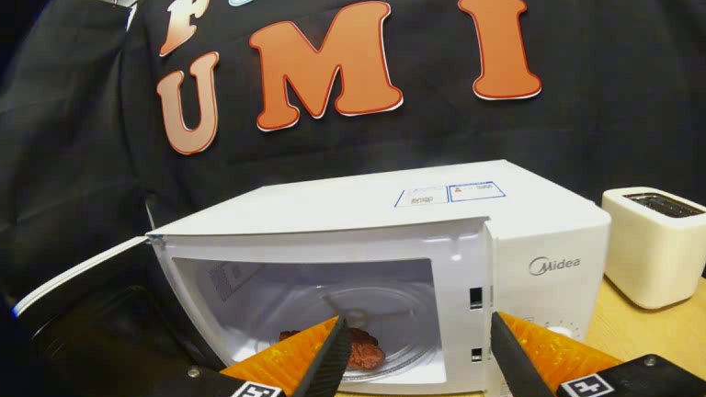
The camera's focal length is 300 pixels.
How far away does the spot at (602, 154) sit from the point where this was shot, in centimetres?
about 46.8 centimetres

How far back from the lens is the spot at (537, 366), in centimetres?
about 8.0 centimetres

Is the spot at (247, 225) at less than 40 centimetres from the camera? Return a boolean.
true

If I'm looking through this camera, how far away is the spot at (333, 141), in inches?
about 24.3 inches

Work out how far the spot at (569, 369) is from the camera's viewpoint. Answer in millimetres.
about 70 millimetres

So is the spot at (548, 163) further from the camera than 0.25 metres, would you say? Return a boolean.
true

